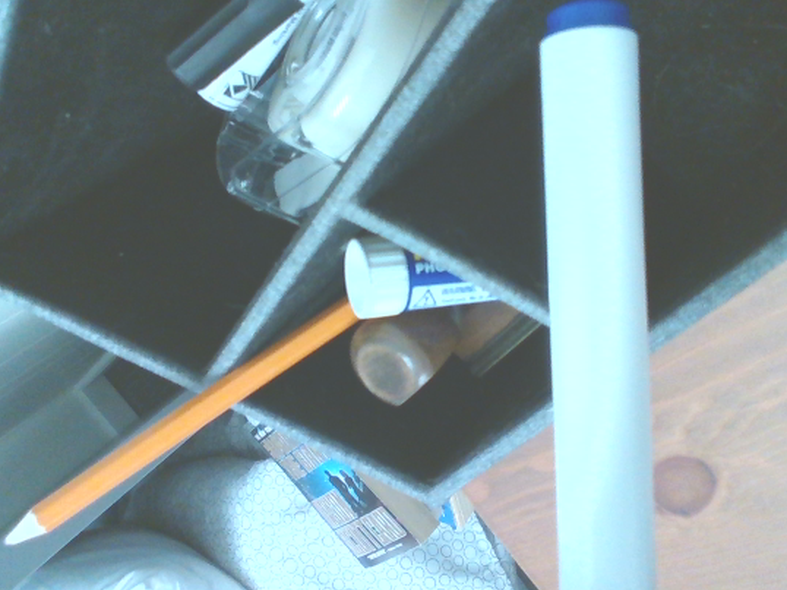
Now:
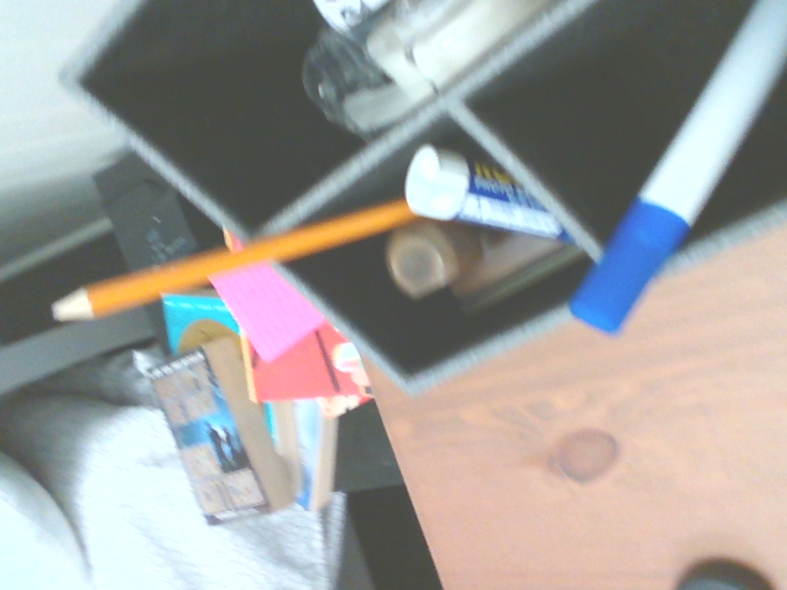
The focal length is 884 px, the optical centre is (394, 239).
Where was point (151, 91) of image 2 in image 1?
[45, 247]
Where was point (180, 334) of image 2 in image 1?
hidden
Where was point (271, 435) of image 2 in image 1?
hidden
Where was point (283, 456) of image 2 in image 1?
hidden
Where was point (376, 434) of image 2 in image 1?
hidden
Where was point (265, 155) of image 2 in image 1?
[196, 271]
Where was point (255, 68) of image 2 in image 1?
[165, 173]
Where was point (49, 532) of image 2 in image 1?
out of view
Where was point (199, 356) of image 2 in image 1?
hidden
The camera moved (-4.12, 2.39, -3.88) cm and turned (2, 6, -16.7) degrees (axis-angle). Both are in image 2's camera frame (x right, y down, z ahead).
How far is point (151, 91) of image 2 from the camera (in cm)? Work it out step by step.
Same point in image 1: (45, 247)
Lens distortion: small
With the camera's turn undone = (45, 247) rotated by (-2, -6, 16.7) degrees = (-57, 159)
Shift in x = -57 - 151 = -208 px
Pixels from centre = -57 - 394 = -451 px
Depth = (focal length * move right - pixels from centre * move ahead) / shift = (884 * (-4.12) - (-451) * (-3.88)) / (-208) = (-3642.08 - 1749.88) / (-208) = -5391.96 / (-208) = 25.9 cm
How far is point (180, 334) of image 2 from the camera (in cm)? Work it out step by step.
Same point in image 1: hidden, so can't triangulate
Depth by eye: about 83.9 cm
